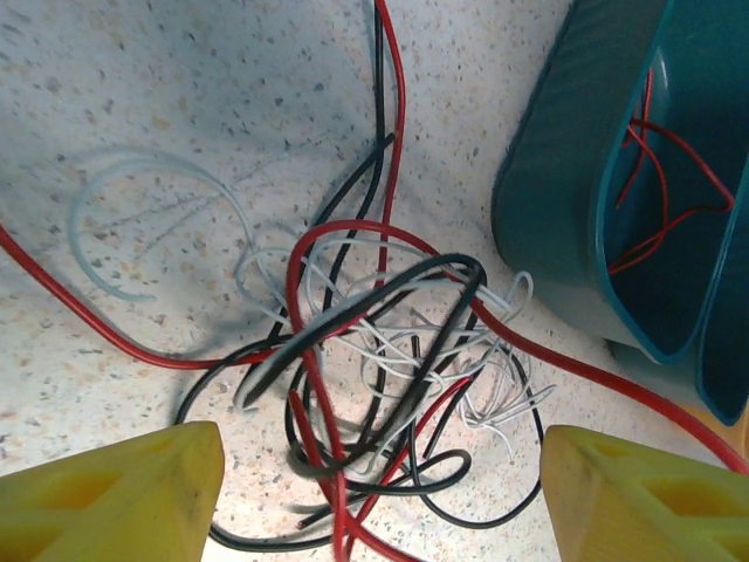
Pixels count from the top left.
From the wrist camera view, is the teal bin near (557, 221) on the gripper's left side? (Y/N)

N.

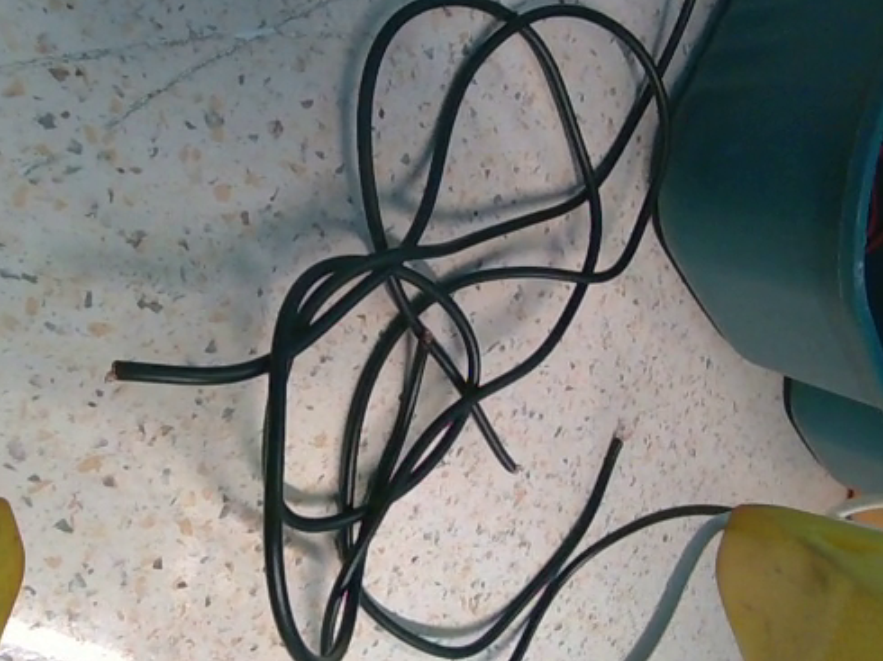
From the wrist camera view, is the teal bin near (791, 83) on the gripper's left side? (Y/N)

N.

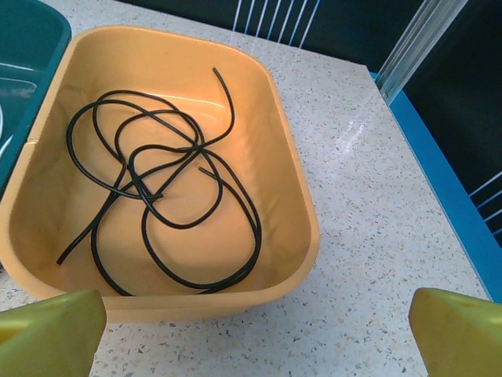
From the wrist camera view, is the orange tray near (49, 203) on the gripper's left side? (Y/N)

Y.

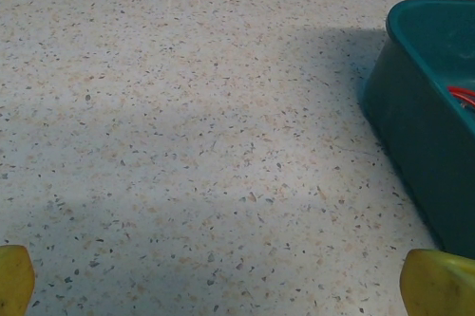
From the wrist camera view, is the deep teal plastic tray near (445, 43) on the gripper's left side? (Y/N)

N.

